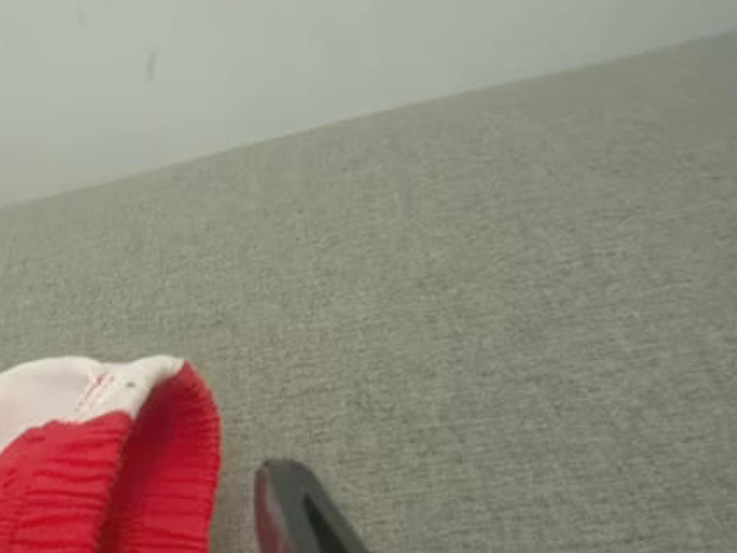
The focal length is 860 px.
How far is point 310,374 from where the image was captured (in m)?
0.223

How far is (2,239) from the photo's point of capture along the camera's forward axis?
332mm

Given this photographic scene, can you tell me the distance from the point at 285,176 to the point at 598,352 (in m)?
0.152

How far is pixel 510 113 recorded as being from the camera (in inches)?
13.94

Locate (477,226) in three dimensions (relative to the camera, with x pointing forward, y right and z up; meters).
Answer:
(0.275, 0.030, 0.014)

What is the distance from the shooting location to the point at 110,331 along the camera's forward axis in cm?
25.1

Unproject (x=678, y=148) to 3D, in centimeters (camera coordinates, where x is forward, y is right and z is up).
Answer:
(30.2, 9.0, 3.7)

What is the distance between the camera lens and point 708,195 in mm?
274

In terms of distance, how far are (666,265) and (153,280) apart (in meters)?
0.143

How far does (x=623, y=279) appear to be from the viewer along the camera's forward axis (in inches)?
9.59

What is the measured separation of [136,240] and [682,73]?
20.4cm

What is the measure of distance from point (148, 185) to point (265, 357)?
160mm

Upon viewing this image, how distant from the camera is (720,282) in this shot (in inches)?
9.36

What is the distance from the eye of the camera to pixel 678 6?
0.536 meters

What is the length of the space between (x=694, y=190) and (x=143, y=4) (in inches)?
12.74

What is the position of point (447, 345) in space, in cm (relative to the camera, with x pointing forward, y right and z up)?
(22.9, 1.9, -1.8)

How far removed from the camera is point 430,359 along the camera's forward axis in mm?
225
